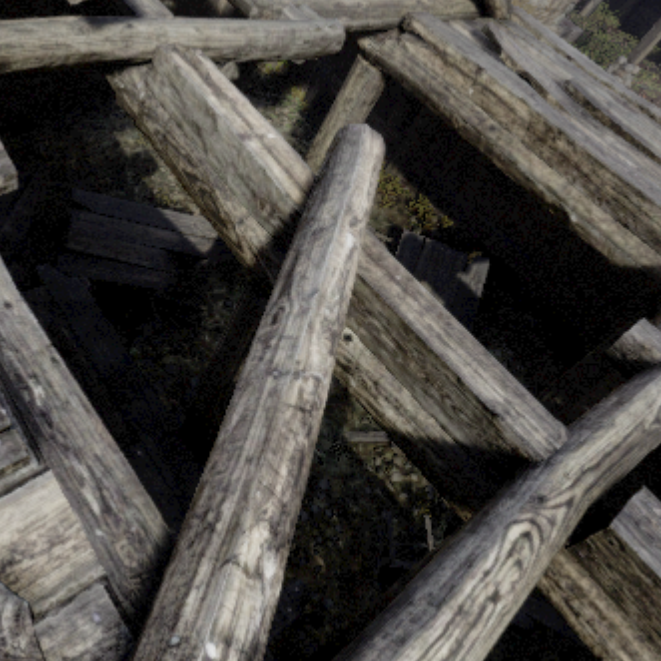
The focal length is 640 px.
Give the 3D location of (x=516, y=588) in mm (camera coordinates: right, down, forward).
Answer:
(825, 1164, 3337)

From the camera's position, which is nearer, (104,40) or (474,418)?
(474,418)

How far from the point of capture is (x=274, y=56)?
631cm

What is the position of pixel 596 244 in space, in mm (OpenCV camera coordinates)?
(2838, -994, 7429)

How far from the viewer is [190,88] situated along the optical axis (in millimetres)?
4911

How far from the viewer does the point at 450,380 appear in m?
4.21

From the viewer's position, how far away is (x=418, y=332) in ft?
13.9

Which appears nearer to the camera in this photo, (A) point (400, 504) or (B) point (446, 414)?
(B) point (446, 414)

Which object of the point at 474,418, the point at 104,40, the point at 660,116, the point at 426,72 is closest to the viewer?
the point at 474,418

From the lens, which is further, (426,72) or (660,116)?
(660,116)

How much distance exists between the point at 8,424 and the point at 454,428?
274 cm

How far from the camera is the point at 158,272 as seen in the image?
9.54 meters

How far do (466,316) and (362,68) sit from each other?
165 inches

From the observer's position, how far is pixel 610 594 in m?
4.11

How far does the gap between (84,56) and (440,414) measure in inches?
151

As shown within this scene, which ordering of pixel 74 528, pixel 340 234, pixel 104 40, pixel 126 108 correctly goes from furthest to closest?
pixel 126 108
pixel 104 40
pixel 340 234
pixel 74 528

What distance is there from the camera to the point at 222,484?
2.60 m

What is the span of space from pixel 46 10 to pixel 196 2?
313cm

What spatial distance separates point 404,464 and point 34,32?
719 cm

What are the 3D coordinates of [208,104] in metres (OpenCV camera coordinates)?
(-0.98, -1.81, 4.83)

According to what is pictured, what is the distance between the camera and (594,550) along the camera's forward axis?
4.07 m

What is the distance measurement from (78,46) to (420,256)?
7.08 meters

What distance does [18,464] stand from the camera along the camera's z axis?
2563mm
